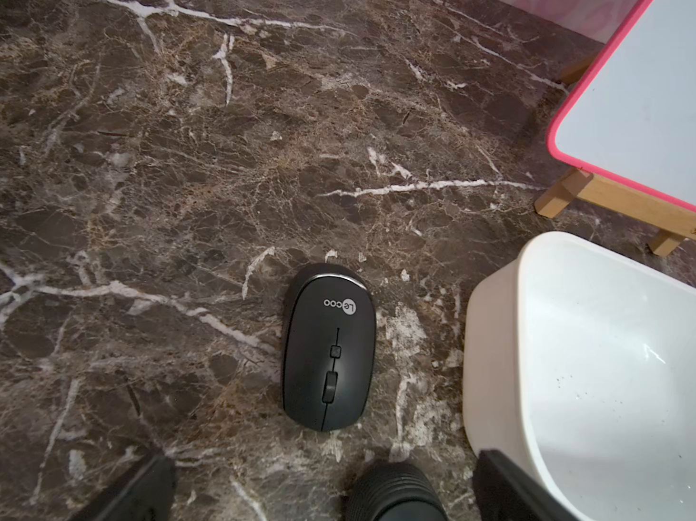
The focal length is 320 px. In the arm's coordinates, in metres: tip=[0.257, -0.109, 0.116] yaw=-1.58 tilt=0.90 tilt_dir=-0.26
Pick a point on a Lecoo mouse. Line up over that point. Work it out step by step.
Lecoo mouse: pixel (328, 346)
Going straight down, the gripper lands at: (272, 446)
Error right in the image ≈ 0.025 m
Error up in the image ≈ 0.050 m
Image right, in the arm's axes = (cos(yaw), sin(yaw)) = (cos(-1.58), sin(-1.58)) = (-0.009, -1.000)
Image up, in the arm's axes = (-sin(yaw), cos(yaw)) = (1.000, -0.009)
Move = error right · image right + error up · image up = 0.025 · (-0.009, -1.000) + 0.050 · (1.000, -0.009) = (0.050, -0.025) m
Goal = tip + move = (0.257, -0.109) + (0.050, -0.025) = (0.307, -0.134) m
Length of the move = √(0.050² + (-0.025)²) = 0.056 m
Lined up already (within 0.02 m)? 0.056 ≥ 0.02, so no
